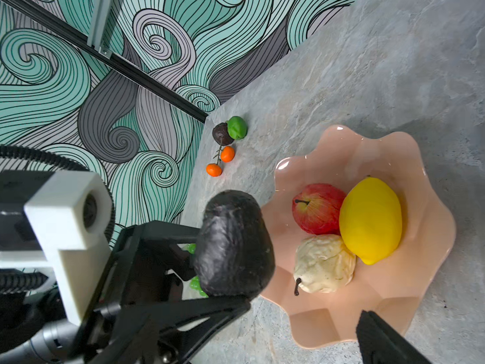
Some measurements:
> To make the apple bump the avocado by a sideways shove, should the shove go leftward or rightward, as the camera sees it?
leftward
> Which side of the frame, right or left, is free of the apple?
left
> To touch the avocado, would the camera have to travel farther than the apple is from it?
no
> First claim: the apple is nearer the camera than the avocado. Second claim: the avocado is nearer the camera than the apple. Which is true, the first claim or the second claim?
the second claim
